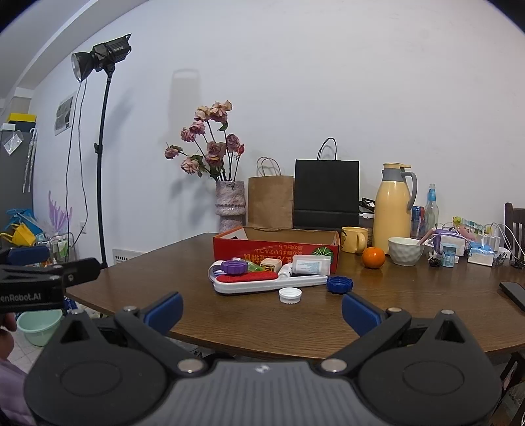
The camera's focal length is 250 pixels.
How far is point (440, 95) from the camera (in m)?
0.769
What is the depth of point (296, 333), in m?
0.330
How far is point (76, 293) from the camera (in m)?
0.408
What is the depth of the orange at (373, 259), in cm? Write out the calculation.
Real size ~ 6.0 cm
Edge pixels: (373, 246), (373, 269)
Size in pixels = 269 - 246 = 23 px
Depth = focal length * real size / size in pixels = 250 * 6.0 / 23 = 65.2 cm
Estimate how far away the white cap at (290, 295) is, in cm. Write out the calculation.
Real size ~ 4.0 cm
Edge pixels: (279, 295), (301, 295)
Size in pixels = 301 - 279 = 22 px
Depth = focal length * real size / size in pixels = 250 * 4.0 / 22 = 45.5 cm
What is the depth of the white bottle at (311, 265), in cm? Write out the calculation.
Real size ~ 8.4 cm
Edge pixels: (292, 265), (330, 265)
Size in pixels = 330 - 292 = 38 px
Depth = focal length * real size / size in pixels = 250 * 8.4 / 38 = 55.3 cm
